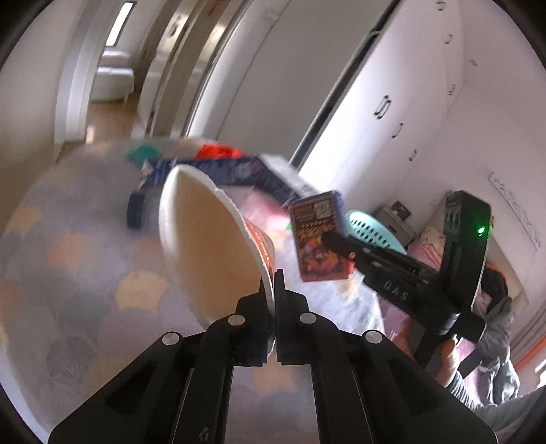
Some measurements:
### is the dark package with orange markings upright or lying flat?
It's roughly upright, with a slight tilt.

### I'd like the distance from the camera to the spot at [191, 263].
12.8 cm.

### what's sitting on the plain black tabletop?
The tabletop isn't plain black, it's a pale surface with a blotchy pattern, and there are several colourful items towards its far end.

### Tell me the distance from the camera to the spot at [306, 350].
6.7 cm.

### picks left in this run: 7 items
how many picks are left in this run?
There are 7 items left to pick.

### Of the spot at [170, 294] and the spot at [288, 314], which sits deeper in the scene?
The spot at [170, 294].

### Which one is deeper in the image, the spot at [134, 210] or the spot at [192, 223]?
The spot at [134, 210].

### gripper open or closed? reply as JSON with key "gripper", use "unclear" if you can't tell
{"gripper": "unclear"}

